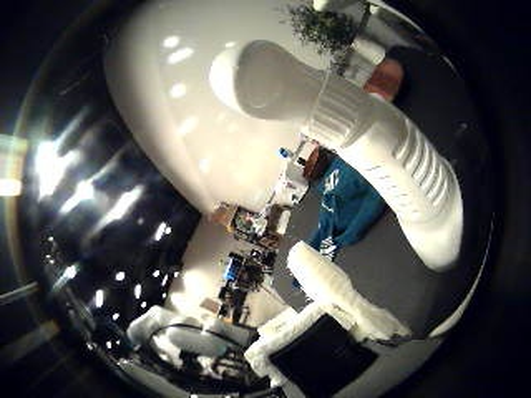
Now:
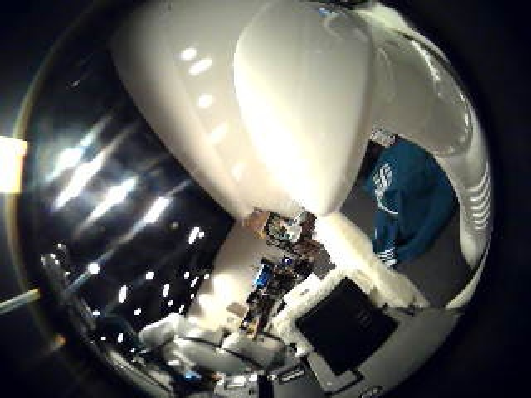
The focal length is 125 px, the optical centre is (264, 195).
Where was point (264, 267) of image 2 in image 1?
[233, 261]
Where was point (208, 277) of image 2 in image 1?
[178, 275]
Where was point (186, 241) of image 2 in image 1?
[153, 238]
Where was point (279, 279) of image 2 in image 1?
[248, 272]
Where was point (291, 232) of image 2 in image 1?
[257, 226]
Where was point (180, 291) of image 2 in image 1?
[151, 291]
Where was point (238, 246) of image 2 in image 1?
[205, 241]
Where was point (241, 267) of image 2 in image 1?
[210, 263]
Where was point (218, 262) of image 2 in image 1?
[186, 259]
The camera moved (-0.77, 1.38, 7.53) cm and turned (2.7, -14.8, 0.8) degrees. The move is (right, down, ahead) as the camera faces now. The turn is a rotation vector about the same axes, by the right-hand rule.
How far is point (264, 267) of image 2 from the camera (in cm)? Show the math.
Same point in image 1: (233, 261)
Lens distortion: too large to triangulate
Depth by eye ≈ 466.3 cm
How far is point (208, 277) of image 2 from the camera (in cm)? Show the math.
Same point in image 1: (178, 275)
Lens distortion: too large to triangulate
Depth by eye ≈ 521.1 cm
